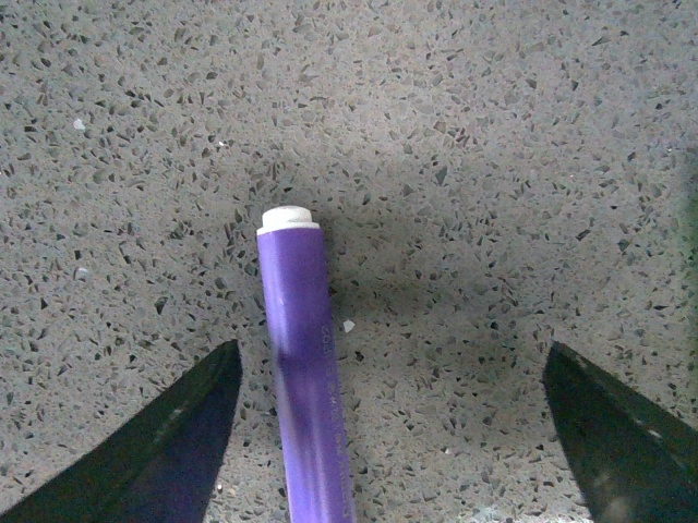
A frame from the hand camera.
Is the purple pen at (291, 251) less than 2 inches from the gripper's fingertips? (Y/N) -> Y.
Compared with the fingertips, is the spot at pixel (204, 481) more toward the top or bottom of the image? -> Bottom.
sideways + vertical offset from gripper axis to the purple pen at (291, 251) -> 0.9 inches to the left, 0.8 inches up.
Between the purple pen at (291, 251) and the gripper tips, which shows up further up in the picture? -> The purple pen at (291, 251).
